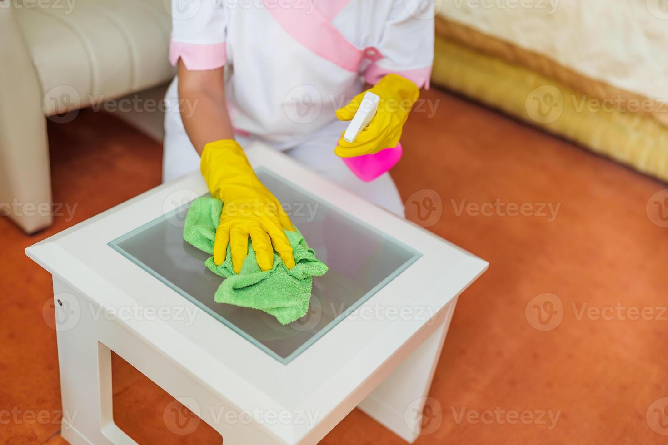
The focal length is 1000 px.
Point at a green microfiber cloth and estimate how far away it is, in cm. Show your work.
Pixel: (251, 279)
Opposite edges: (186, 221), (308, 303)
Size in pixels = sqrt((308 - 186)^2 + (303 - 221)^2) = 147 px
Physical size: about 20.5 cm
Depth = focal length * physical size / size in pixels = 1000 * 20.5 / 147 = 139.5 cm
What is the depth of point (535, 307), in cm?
205.4
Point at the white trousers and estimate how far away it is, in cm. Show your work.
Pixel: (301, 153)
Opposite edges: (166, 135), (393, 183)
Size in pixels = sqrt((393 - 166)^2 + (183 - 135)^2) = 232 px
Physical size: about 43.1 cm
Depth = focal length * physical size / size in pixels = 1000 * 43.1 / 232 = 185.8 cm
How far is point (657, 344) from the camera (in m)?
2.019
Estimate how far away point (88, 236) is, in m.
1.412
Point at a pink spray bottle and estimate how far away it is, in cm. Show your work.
Pixel: (375, 159)
Opposite edges: (364, 94), (374, 179)
Size in pixels = sqrt((374 - 364)^2 + (179 - 94)^2) = 86 px
Physical size: about 14.1 cm
Depth = focal length * physical size / size in pixels = 1000 * 14.1 / 86 = 164.0 cm
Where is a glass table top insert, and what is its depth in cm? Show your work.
Pixel: (322, 234)
Opposite edges: (109, 243), (413, 261)
Size in pixels = sqrt((413 - 109)^2 + (261 - 243)^2) = 305 px
Physical size: about 43.8 cm
Depth = focal length * physical size / size in pixels = 1000 * 43.8 / 305 = 143.6 cm
